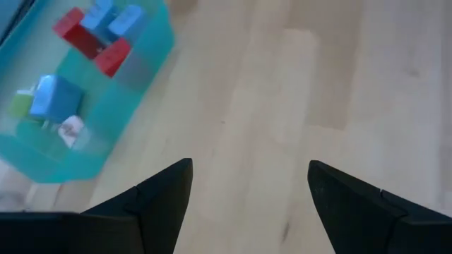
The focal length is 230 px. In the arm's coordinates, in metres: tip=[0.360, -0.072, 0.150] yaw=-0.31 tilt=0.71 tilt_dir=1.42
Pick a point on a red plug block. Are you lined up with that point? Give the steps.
Red plug block: pixel (110, 58)
Going straight down, the gripper lands at: (256, 194)
Error right in the picture: about -0.167 m
Error up in the picture: about 0.154 m
Picture right, in the arm's axes = (cos(yaw), sin(yaw)) = (cos(-0.31), sin(-0.31)) = (0.952, -0.305)
Picture up, in the arm's axes = (-sin(yaw), cos(yaw)) = (0.305, 0.952)
Move = error right * picture right + error up * picture up = -0.167 * (0.952, -0.305) + 0.154 * (0.305, 0.952) = (-0.112, 0.198) m
New position = tip + move = (0.360, -0.072) + (-0.112, 0.198) = (0.248, 0.126) m
Length of the move = sqrt((-0.112)^2 + 0.198^2) = 0.227 m
Lined up (within 0.02 m)? 0.227 >= 0.02, so no
